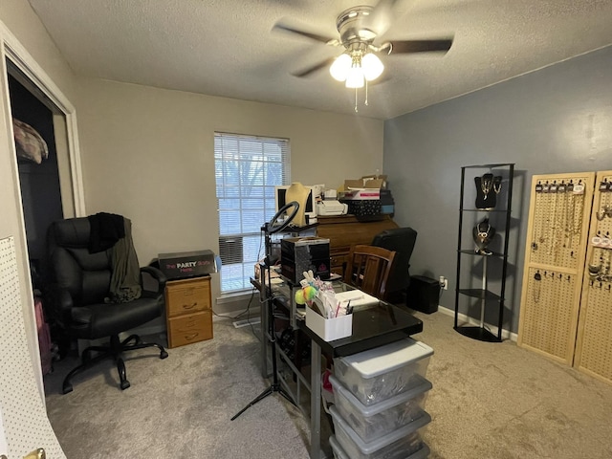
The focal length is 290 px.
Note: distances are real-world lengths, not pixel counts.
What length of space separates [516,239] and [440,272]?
91cm

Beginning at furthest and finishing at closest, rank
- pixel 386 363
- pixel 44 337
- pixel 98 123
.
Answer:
pixel 98 123 > pixel 44 337 > pixel 386 363

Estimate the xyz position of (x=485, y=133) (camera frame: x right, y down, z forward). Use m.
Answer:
(1.78, -0.95, 2.84)

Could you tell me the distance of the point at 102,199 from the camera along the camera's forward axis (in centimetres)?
266

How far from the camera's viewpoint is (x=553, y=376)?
2156mm

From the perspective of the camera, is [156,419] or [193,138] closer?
[156,419]

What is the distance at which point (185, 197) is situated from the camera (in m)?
2.97

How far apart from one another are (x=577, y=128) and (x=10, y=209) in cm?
363

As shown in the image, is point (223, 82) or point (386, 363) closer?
point (386, 363)

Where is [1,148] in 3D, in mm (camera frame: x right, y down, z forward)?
(-1279, -339, 1202)

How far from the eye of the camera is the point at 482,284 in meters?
2.94

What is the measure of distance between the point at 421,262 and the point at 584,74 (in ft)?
7.40

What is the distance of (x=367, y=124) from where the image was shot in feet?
12.7

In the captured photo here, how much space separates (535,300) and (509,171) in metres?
1.17

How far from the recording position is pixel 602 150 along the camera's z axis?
2127 millimetres

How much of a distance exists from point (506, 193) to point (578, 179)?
57cm

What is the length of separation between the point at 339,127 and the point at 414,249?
1.84 metres

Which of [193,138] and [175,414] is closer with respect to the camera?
[175,414]

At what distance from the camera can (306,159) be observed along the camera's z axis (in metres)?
3.52

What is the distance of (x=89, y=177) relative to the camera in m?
2.60

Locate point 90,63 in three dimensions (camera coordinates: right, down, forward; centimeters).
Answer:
(-171, -132, 227)

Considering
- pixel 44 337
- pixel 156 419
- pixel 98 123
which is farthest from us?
pixel 98 123

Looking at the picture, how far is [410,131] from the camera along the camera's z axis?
3629 millimetres
